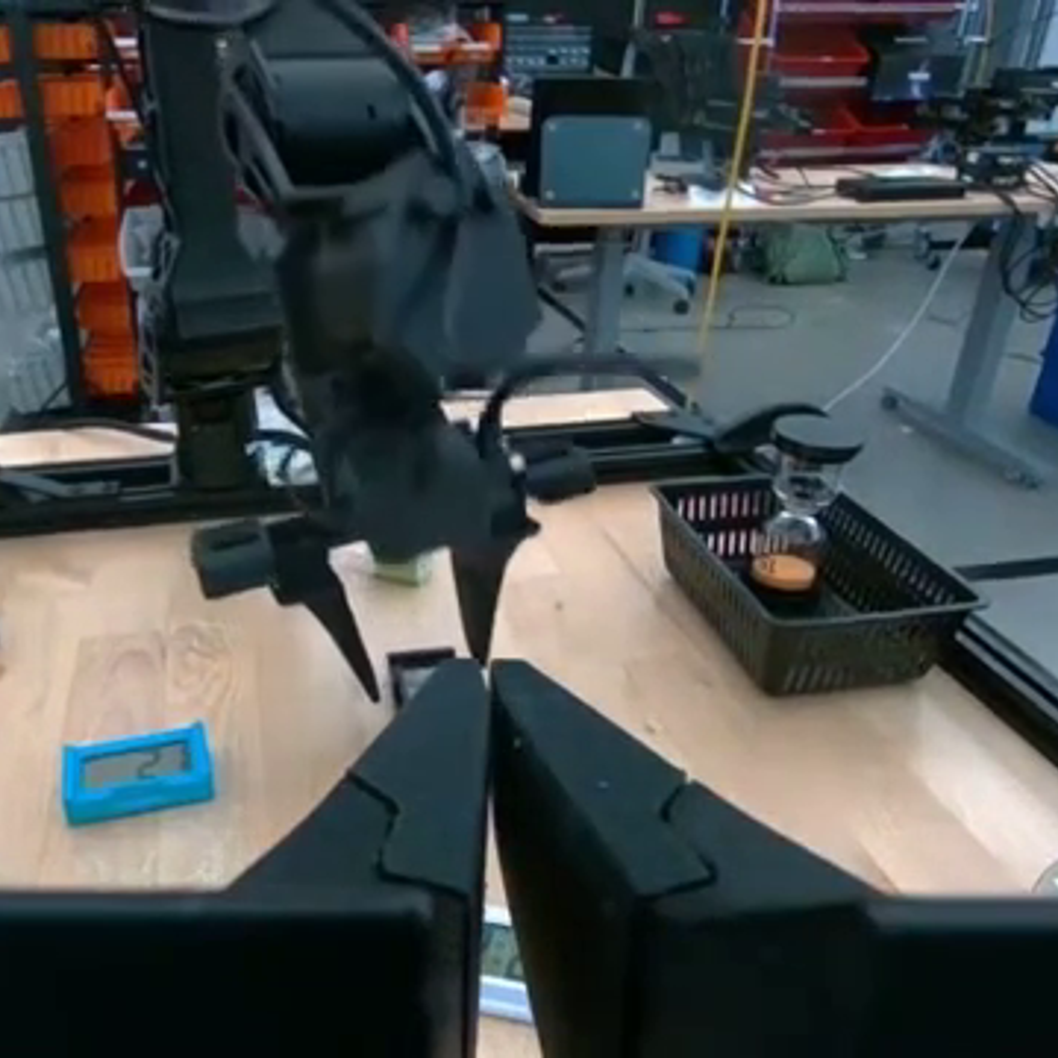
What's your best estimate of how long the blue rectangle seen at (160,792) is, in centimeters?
6.2 cm.
